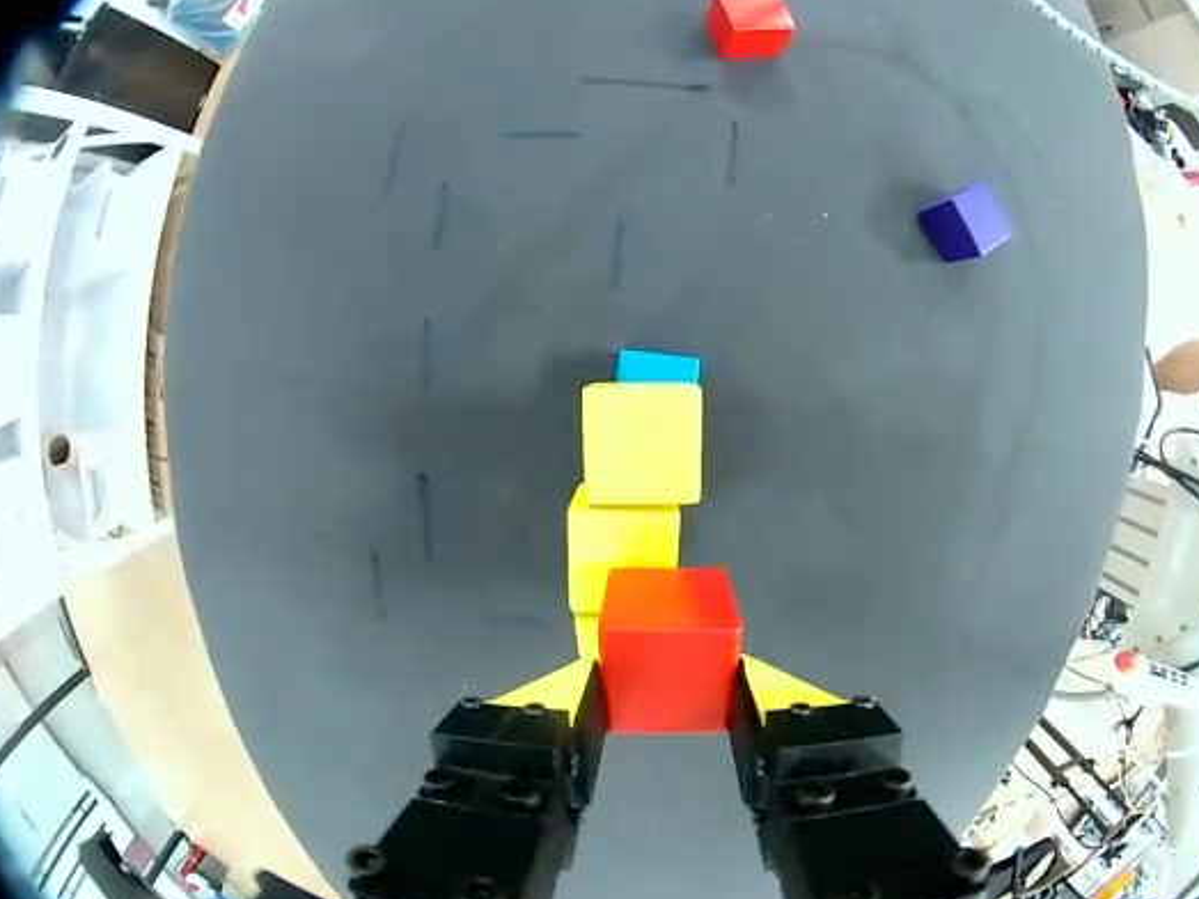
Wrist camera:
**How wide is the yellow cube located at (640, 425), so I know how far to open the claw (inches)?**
1.2 in

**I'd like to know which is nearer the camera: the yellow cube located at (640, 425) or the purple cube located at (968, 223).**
the yellow cube

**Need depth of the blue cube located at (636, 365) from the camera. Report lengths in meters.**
0.197 m

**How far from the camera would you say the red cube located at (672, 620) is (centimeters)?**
10.2 cm

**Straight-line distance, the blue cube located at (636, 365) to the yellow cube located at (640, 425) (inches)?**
3.3 in

